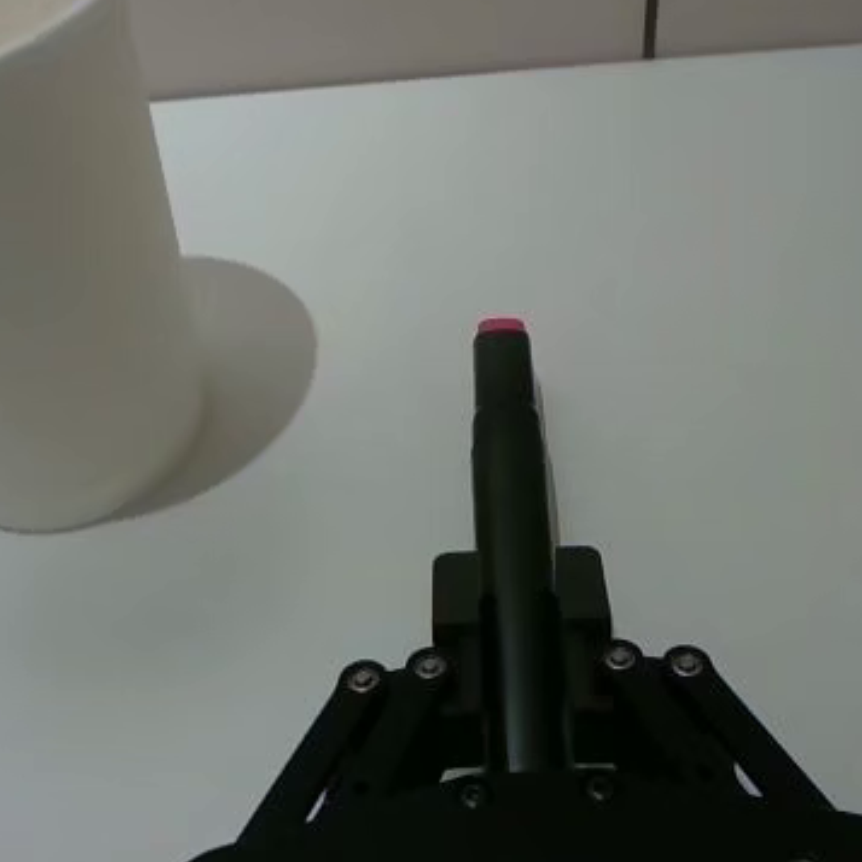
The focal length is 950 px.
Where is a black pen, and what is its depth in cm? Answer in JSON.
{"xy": [503, 440], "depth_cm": 17.9}
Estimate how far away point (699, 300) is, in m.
0.263
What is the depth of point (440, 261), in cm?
28.4
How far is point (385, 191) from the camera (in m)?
0.312
